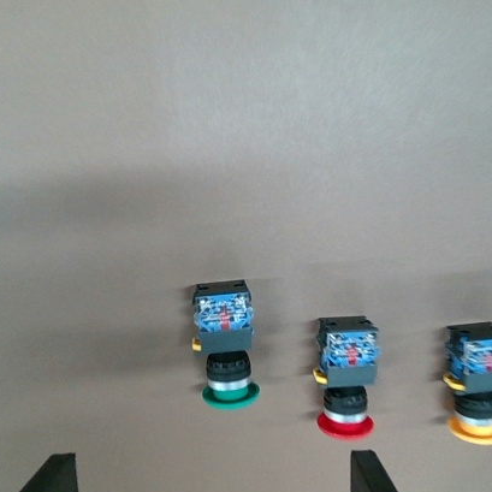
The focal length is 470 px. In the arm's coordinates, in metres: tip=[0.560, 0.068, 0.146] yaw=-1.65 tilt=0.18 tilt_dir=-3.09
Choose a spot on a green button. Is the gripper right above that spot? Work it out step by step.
Green button: at (224, 341)
Where the gripper would land: (219, 331)
Offset right in the picture ≈ 0.003 m
Offset up in the picture ≈ -0.007 m
Picture right, in the arm's axes = (cos(yaw), sin(yaw)) = (cos(-1.65), sin(-1.65)) = (-0.079, -0.997)
Picture up, in the arm's axes = (-sin(yaw), cos(yaw)) = (0.997, -0.079)
Move = offset right · picture right + offset up · picture up = 0.003 · (-0.079, -0.997) + (-0.007) · (0.997, -0.079) = (-0.007, -0.002) m
New position = tip + move = (0.560, 0.068) + (-0.007, -0.002) = (0.553, 0.066) m
Length of the move = √((-0.007)² + (-0.002)²) = 0.007 m
Lined up (within 0.02 m)? 0.007 < 0.02, so yes
